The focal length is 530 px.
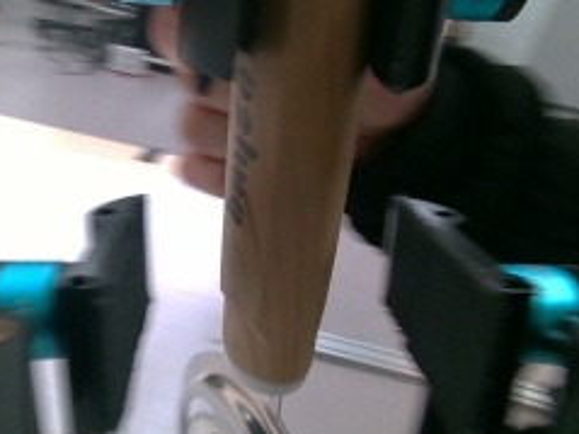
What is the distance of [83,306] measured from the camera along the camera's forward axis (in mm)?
70

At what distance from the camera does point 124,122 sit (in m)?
2.503

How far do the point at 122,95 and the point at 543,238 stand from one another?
2880 millimetres

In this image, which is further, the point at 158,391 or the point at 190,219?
the point at 190,219

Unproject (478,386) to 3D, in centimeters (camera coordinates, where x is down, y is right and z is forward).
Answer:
(2.4, 2.6, 7.9)

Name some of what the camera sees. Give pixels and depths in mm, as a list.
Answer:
- handle (287, 224): 110 mm

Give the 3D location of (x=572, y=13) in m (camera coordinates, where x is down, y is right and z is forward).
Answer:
(-1.185, 1.629, 3.275)

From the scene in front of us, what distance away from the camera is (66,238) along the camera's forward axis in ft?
1.280

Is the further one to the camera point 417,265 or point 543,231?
point 543,231

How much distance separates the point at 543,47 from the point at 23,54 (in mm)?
3163

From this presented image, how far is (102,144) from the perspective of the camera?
1.873ft

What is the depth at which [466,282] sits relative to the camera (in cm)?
8.2

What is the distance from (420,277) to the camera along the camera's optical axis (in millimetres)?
95

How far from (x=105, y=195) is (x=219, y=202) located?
0.369 ft

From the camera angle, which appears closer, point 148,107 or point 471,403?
point 471,403

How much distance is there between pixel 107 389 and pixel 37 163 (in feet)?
1.544

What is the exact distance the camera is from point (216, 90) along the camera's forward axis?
0.157 meters

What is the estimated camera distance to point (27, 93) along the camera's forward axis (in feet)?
8.177
